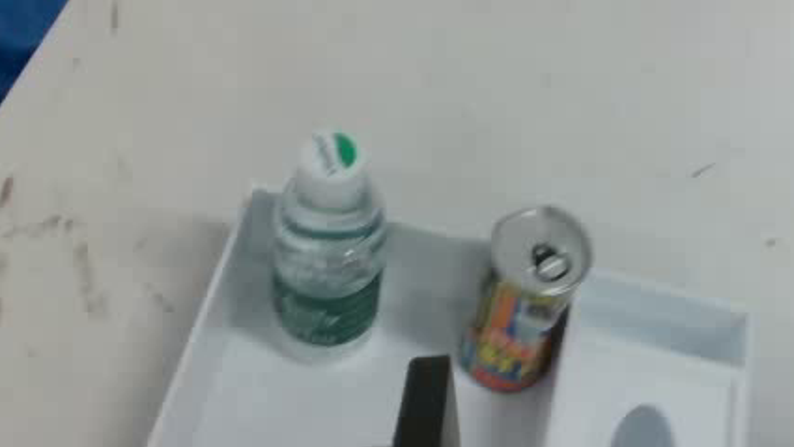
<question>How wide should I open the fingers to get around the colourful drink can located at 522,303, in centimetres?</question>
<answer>4.6 cm</answer>
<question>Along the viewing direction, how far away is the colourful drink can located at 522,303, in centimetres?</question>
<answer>58.7 cm</answer>
